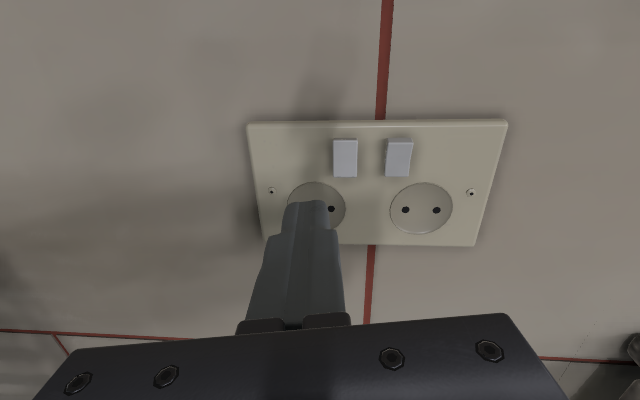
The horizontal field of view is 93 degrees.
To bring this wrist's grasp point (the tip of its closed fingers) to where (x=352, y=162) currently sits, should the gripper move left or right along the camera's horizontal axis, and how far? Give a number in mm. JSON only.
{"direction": "right", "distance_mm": 24}

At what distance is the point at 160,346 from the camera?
0.213ft

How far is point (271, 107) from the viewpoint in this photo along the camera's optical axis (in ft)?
0.576

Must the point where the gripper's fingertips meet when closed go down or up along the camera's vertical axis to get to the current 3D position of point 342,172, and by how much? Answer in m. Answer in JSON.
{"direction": "up", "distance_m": 0.029}

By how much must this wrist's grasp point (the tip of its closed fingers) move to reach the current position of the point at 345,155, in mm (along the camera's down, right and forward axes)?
(-38, 20, 18)

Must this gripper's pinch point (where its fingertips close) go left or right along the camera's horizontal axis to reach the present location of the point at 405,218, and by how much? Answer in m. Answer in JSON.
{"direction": "right", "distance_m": 0.060}

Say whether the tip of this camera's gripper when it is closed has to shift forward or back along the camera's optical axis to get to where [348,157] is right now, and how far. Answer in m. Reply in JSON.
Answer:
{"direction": "forward", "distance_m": 0.019}

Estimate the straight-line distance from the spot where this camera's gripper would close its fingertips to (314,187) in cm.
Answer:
4.2

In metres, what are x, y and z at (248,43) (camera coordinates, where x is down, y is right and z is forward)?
(-0.082, -0.038, 0.160)

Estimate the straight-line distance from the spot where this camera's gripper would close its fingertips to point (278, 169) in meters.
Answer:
0.049

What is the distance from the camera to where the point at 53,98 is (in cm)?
18.3

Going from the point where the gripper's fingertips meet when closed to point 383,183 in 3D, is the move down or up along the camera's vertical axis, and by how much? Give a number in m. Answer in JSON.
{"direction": "up", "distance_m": 0.023}

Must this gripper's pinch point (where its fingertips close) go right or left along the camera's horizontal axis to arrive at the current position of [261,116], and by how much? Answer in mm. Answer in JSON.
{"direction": "left", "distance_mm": 29}

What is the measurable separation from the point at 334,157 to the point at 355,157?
12 millimetres

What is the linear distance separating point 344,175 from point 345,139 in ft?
0.067

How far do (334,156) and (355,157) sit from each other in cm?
1.2

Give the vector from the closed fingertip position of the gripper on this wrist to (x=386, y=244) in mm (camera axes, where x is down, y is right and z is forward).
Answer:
(18, 51, 55)

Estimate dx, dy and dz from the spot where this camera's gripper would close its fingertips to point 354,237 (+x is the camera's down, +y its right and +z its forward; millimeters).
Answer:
(13, 29, 53)

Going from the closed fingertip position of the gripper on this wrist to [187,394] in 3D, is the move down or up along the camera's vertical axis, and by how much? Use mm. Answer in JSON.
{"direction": "down", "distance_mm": 22}

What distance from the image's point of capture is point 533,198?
191 millimetres
